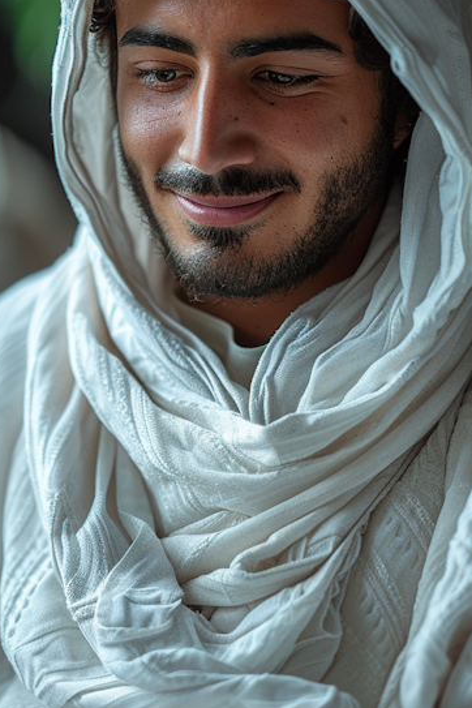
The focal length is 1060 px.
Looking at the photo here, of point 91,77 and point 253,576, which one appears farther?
point 91,77

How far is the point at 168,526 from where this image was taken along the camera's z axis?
1110 mm

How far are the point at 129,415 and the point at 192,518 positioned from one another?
13cm

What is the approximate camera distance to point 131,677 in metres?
0.96

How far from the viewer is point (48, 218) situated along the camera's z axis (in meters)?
2.94

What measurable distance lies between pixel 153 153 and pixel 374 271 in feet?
0.88

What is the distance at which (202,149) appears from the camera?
1.03 metres

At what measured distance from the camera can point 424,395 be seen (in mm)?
1052

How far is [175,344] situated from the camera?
1154 millimetres

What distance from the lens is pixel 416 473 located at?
105 cm

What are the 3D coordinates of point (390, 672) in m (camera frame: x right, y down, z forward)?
(0.14, 0.29, 0.98)

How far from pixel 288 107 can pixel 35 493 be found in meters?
0.49

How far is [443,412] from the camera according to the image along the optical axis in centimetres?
106

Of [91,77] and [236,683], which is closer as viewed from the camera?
[236,683]

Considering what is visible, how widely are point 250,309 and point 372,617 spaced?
36 cm

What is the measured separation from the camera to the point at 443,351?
3.40 feet

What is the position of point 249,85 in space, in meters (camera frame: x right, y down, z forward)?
(0.01, -0.27, 1.06)

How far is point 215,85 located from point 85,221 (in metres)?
0.26

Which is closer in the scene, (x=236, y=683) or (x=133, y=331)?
(x=236, y=683)

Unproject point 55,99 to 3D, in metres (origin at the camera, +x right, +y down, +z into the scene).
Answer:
(-0.20, -0.29, 1.18)

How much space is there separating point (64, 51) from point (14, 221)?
1.68 m
